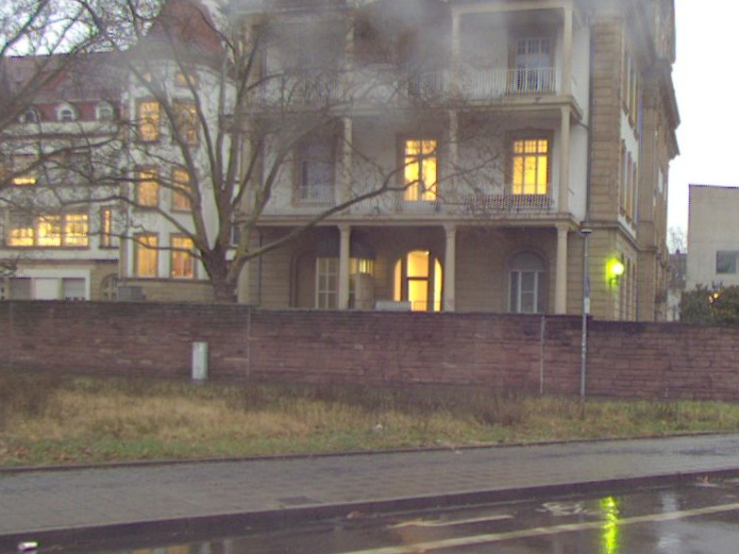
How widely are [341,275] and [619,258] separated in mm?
11292

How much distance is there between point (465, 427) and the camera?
55.1ft

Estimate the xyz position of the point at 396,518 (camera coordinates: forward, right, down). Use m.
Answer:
(9.97, 0.26, 2.22)

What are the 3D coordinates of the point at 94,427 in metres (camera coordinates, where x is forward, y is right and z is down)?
(13.71, -3.52, 1.87)

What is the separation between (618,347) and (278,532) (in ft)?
73.9

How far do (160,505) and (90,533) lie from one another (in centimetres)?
88

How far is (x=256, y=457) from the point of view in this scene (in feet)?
42.0

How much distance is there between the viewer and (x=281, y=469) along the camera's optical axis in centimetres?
1207

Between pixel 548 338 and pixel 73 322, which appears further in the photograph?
pixel 73 322

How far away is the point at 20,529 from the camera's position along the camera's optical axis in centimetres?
834

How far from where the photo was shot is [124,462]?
1195 cm

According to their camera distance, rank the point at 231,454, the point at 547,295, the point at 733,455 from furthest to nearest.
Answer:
the point at 547,295
the point at 733,455
the point at 231,454

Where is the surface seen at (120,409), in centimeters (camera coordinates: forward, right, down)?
(1600, -371, 193)

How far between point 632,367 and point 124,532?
23.3 m

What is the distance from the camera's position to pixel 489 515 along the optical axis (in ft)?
33.1

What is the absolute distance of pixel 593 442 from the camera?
16.0 meters

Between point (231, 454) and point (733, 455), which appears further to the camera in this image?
point (733, 455)

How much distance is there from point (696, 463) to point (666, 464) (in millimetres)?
686

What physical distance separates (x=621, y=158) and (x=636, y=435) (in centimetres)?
2731

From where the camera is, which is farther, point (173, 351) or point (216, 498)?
point (173, 351)

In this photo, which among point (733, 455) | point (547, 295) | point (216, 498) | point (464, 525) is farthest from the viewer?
point (547, 295)

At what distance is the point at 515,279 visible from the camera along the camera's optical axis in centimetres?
4426

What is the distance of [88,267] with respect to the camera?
76.4 meters
